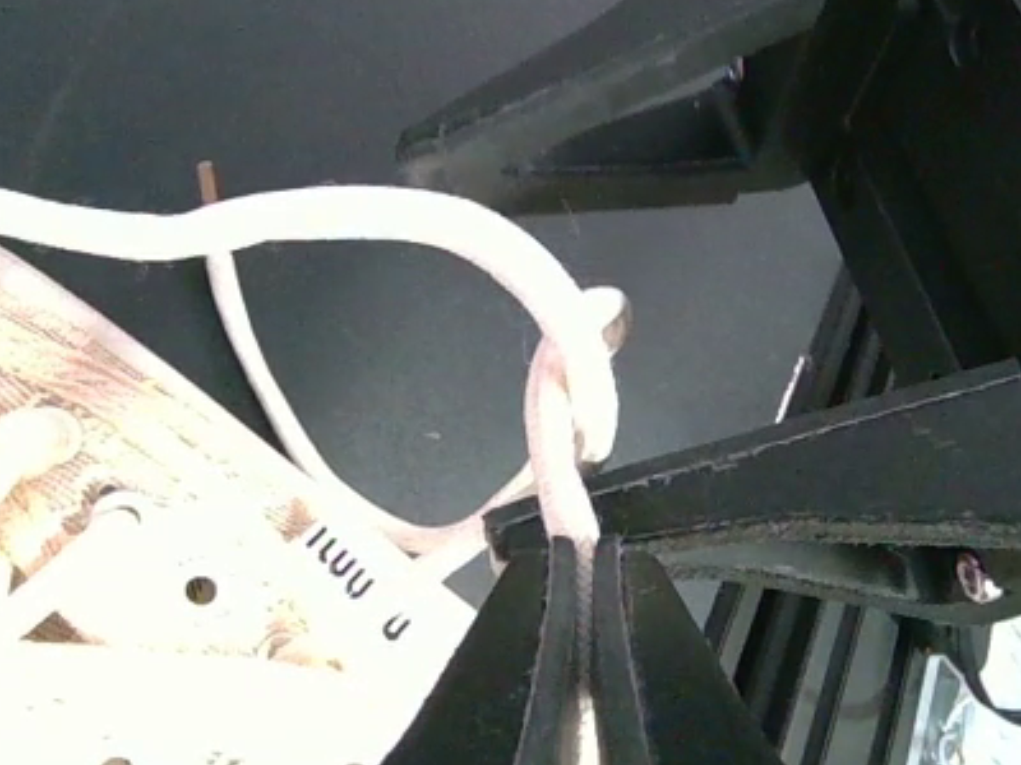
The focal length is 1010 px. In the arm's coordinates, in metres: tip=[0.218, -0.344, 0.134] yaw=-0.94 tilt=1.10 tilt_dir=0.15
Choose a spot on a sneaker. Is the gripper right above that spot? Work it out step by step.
Sneaker: pixel (70, 626)
Going straight down, the gripper lands at: (252, 652)
Error right in the image ≈ -0.023 m
Error up in the image ≈ 0.002 m
Image right, in the arm's axes = (cos(yaw), sin(yaw)) = (cos(-0.94), sin(-0.94)) = (0.590, -0.808)
Image up, in the arm's axes = (-sin(yaw), cos(yaw)) = (0.808, 0.590)
Move = error right · image right + error up · image up = -0.023 · (0.590, -0.808) + 0.002 · (0.808, 0.590) = (-0.012, 0.020) m
New position = tip + move = (0.218, -0.344) + (-0.012, 0.020) = (0.206, -0.324) m
Length of the move = √((-0.012)² + 0.020²) = 0.023 m
Lined up (within 0.02 m)? 0.023 ≥ 0.02, so no
